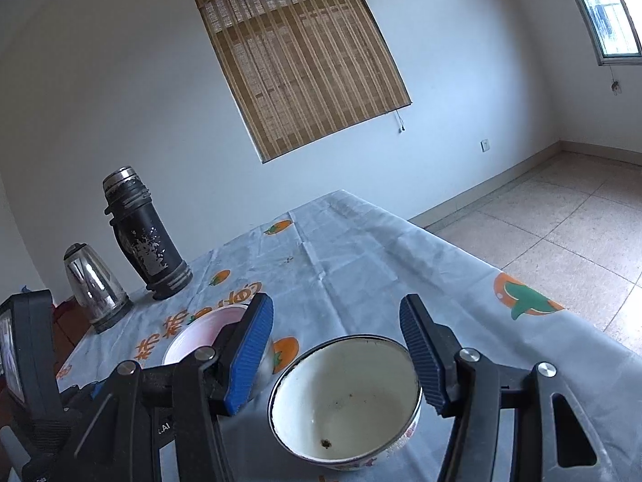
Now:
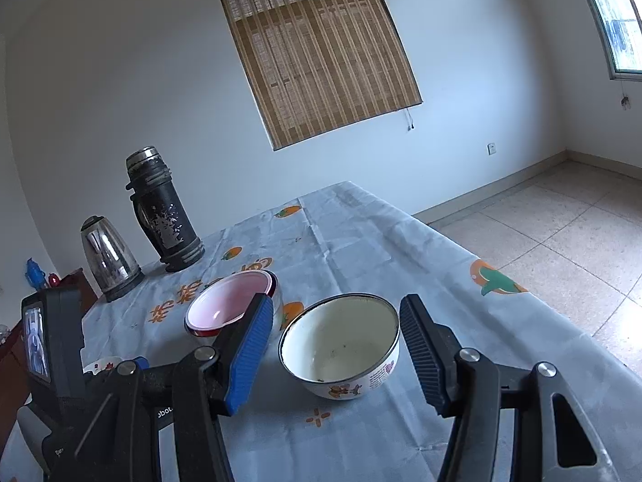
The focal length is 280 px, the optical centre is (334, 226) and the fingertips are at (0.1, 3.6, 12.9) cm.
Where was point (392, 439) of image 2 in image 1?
out of view
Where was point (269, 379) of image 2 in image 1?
[261, 439]
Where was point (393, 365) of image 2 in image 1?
[414, 426]
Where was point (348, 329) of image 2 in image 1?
[354, 379]
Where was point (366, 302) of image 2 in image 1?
[374, 345]
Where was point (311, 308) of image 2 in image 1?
[305, 354]
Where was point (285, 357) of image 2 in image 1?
[276, 422]
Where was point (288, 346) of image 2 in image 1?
[279, 407]
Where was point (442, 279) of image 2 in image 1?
[462, 301]
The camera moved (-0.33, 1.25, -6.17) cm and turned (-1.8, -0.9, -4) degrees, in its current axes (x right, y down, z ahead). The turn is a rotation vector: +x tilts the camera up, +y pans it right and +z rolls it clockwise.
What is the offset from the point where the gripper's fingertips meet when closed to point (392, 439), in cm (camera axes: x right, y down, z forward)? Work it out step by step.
Match in image 1: out of view, so can't triangulate
Depth by eye ≈ 15.9 cm
Right of the camera ≈ 4.3 cm
Down from the camera ≈ 15.6 cm
Offset = (right, down, depth) − fingertips = (4.3, 15.6, 15.9) − (0.1, 3.6, 12.9) = (4.2, 12.0, 3.0) cm
Would closing now pinch that exact spot? no
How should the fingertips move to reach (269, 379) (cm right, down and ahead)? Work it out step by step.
Match in image 1: (261, 439)
Lens distortion: too large to triangulate
Depth by eye ≈ 25.2 cm
Right of the camera ≈ -6.7 cm
Down from the camera ≈ 15.7 cm
Offset = (right, down, depth) − fingertips = (-6.7, 15.7, 25.2) − (0.1, 3.6, 12.9) = (-6.8, 12.1, 12.3) cm
Would closing now pinch that exact spot? no
